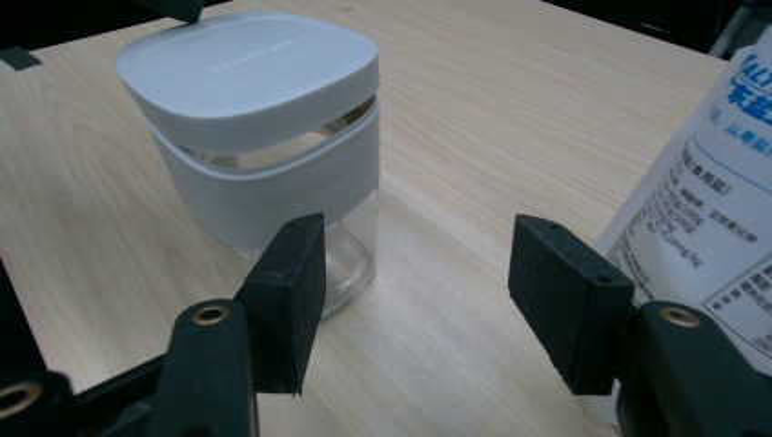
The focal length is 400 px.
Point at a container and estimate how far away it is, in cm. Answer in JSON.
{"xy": [250, 84], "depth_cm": 11.6}
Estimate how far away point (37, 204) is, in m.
0.240
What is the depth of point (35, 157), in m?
0.269
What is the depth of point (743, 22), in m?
1.216
